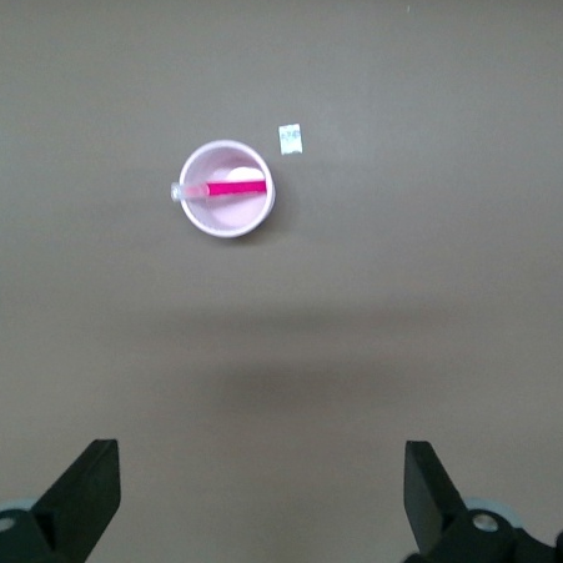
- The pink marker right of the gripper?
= no
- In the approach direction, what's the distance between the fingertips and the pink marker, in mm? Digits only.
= 377
